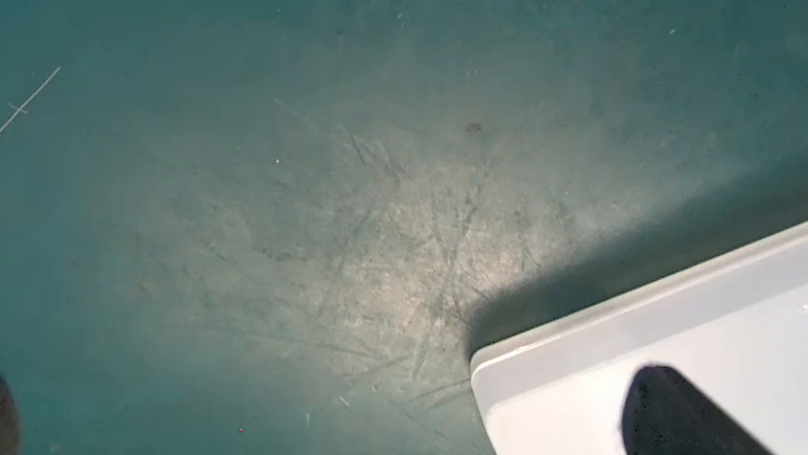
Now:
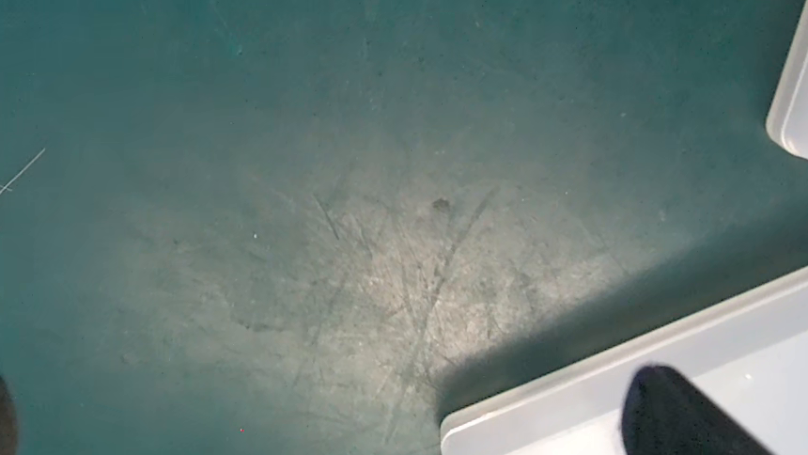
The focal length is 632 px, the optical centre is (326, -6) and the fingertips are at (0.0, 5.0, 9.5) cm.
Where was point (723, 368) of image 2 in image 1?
[778, 298]
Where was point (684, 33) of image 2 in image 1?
out of view
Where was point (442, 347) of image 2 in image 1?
[473, 279]
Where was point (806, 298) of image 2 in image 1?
out of view
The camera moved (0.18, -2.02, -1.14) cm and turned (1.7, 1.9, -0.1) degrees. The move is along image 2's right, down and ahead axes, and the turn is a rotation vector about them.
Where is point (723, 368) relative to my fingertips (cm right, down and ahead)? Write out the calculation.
In image 1: (778, 298)
Lens distortion: small, but non-square pixels can throw off triangulation
Depth ≈ 20.0 cm
Right of the camera ≈ 12.7 cm
Down from the camera ≈ 11.1 cm
Offset = (right, down, depth) - fingertips = (12.7, 11.1, 20.0) - (0.0, 5.0, 9.5) = (12.7, 6.1, 10.5) cm
Is that point where the fingertips would close? no
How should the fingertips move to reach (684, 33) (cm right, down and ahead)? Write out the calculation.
In image 1: out of view, so can't triangulate
Depth ≈ 19.7 cm
Right of the camera = (x - centre x) · depth / focal length = (684 - 326) · 19.7 / 632 = 11.2 cm
Down from the camera = (y - centre y) · depth / focal length = (33 - (-6)) · 19.7 / 632 = 1.2 cm
Offset = (right, down, depth) - fingertips = (11.2, 1.2, 19.7) - (0.0, 5.0, 9.5) = (11.2, -3.8, 10.2) cm
Is that point where the fingertips would close? no
